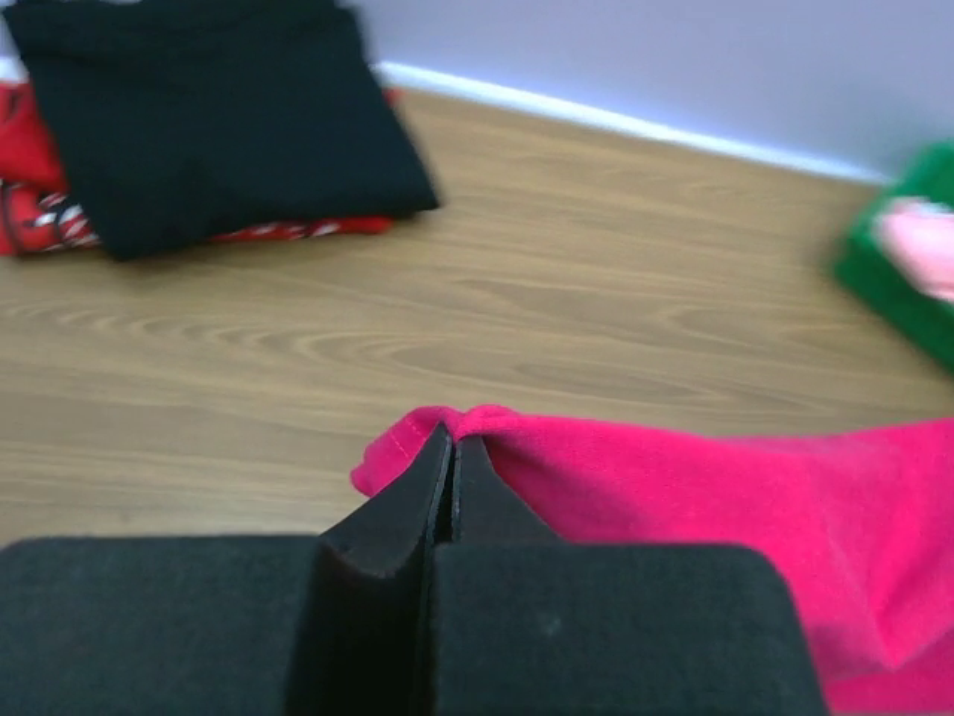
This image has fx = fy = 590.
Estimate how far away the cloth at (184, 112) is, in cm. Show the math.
True size ≈ 23.8 cm
Endpoints: (53, 133), (376, 83)
Apparent size = √((376 - 53)² + (133 - 83)²) = 327 px
Distance = focal length × true size / apparent size = 590 × 23.8 / 327 = 42.9 cm
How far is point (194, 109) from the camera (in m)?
0.427
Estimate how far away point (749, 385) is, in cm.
48.7
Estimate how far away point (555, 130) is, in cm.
59.7
